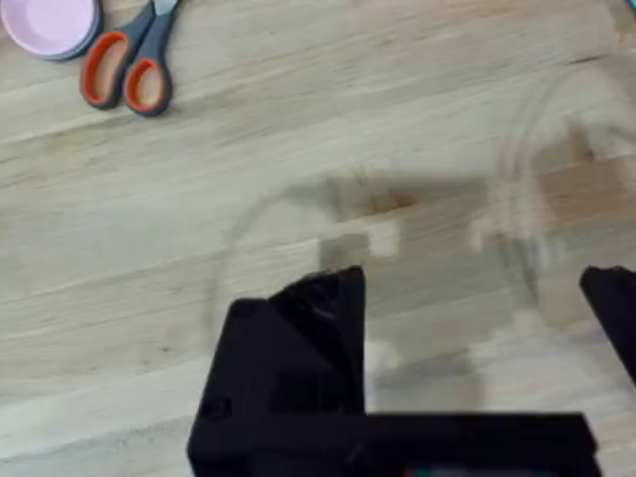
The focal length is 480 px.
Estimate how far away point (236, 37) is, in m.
0.431
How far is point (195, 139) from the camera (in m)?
0.433
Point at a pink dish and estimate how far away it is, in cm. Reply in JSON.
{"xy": [49, 20], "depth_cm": 42.2}
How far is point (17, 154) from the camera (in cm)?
43.4
